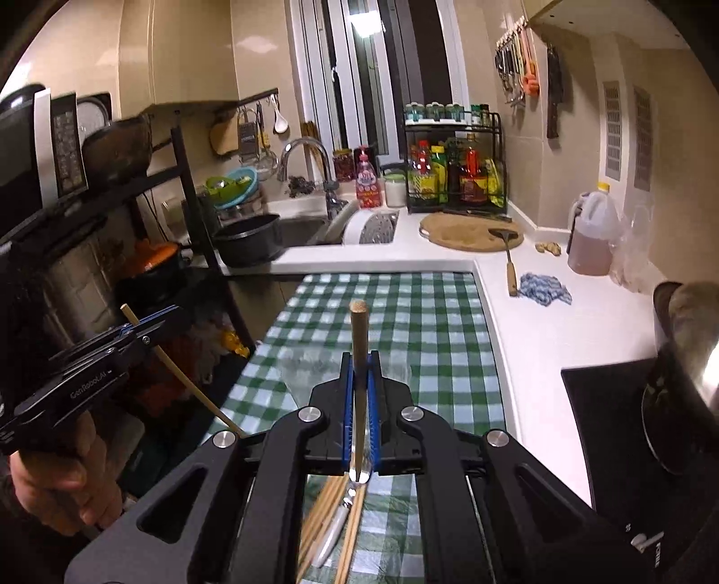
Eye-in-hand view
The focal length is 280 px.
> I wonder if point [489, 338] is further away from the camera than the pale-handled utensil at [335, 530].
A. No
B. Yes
B
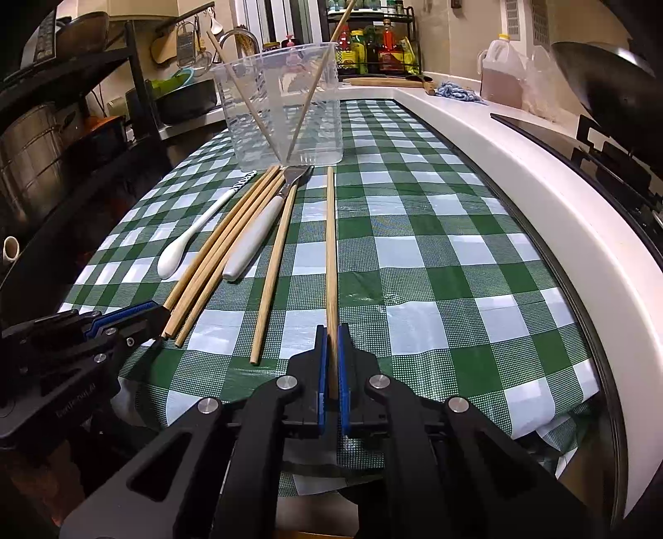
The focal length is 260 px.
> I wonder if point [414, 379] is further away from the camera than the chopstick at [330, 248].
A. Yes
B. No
B
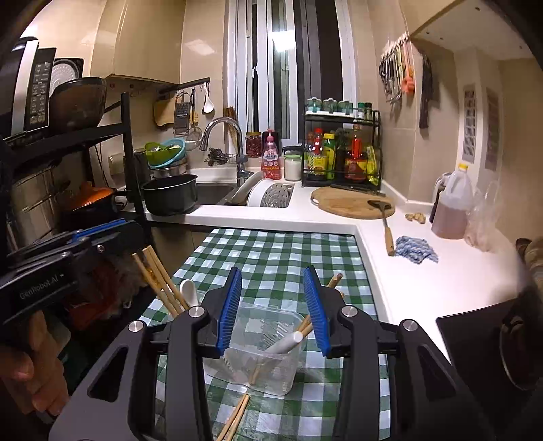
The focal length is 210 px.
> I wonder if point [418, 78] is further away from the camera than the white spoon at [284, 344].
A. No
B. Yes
B
